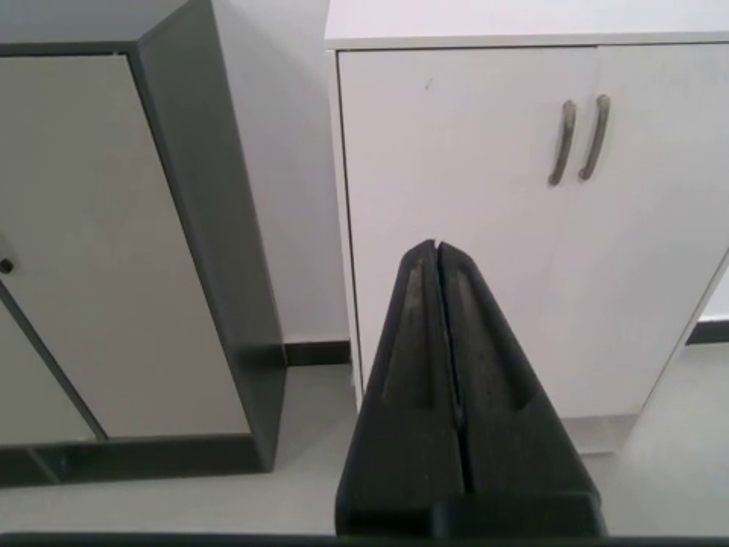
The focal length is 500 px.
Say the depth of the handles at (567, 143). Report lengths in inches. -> 18.6
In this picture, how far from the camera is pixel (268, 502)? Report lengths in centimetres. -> 84.0
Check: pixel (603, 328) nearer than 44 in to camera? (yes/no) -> Yes
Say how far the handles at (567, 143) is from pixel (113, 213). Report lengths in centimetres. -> 46.8
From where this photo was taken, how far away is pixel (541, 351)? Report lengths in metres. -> 0.675
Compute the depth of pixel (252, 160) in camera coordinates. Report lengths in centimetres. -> 78.0
